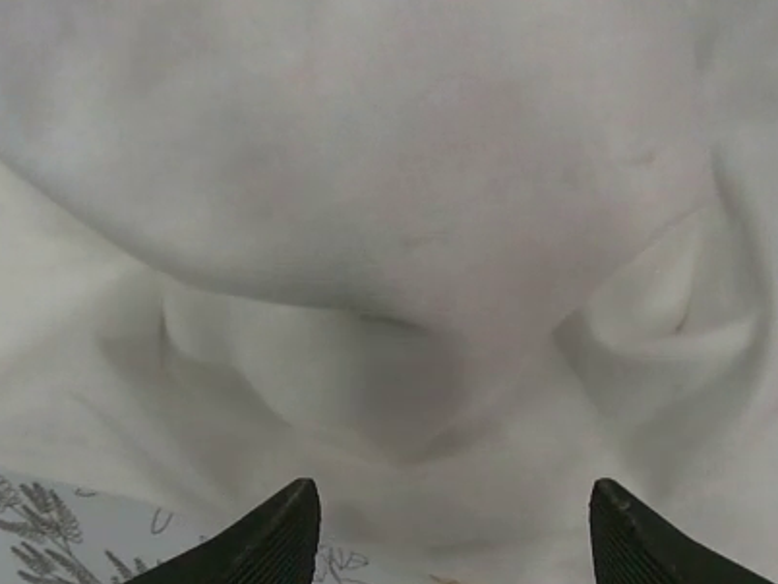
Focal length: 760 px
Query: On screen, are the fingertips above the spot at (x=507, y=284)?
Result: No.
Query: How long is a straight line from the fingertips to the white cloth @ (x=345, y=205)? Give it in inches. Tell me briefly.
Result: Roughly 2.3 inches.
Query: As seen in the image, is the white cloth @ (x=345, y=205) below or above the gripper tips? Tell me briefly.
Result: In the image, the white cloth @ (x=345, y=205) is above the gripper tips.
